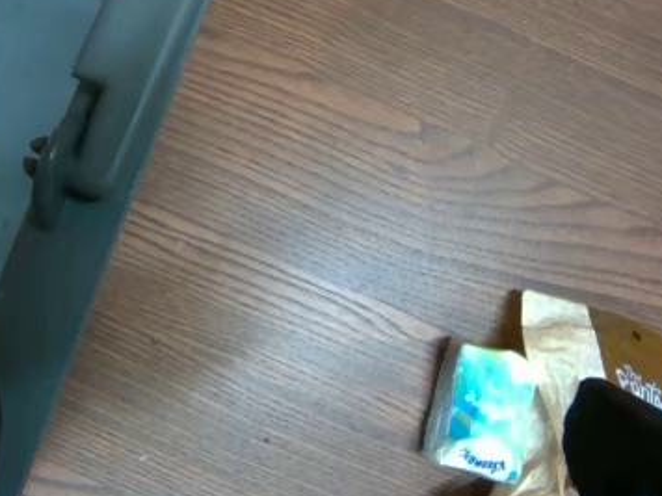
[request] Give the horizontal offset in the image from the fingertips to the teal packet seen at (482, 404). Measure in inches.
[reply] 4.8 to the right
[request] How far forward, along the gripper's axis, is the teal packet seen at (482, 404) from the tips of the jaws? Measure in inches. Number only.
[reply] 7.5
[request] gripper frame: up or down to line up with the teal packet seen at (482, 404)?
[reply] down
